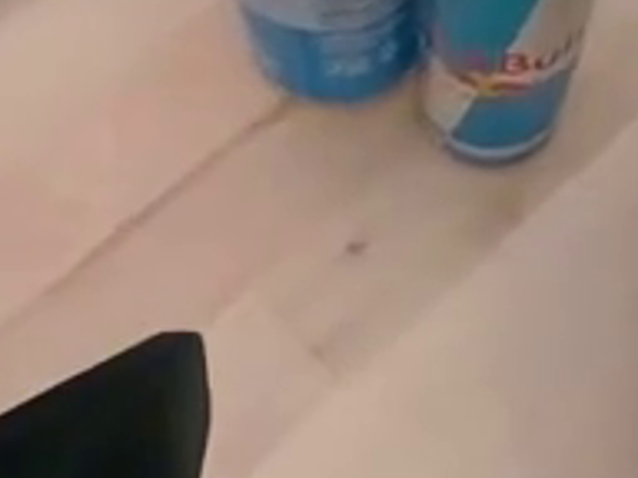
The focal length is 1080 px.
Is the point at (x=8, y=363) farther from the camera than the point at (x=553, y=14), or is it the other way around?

Farther: the point at (x=8, y=363)

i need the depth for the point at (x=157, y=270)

The depth is 374 millimeters.

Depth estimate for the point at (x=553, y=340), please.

About 353 millimeters.

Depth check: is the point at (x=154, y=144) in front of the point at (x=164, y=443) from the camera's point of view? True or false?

false

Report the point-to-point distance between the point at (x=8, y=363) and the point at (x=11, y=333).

About 10 millimeters.

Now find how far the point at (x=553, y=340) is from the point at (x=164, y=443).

My estimate is 272 millimeters.

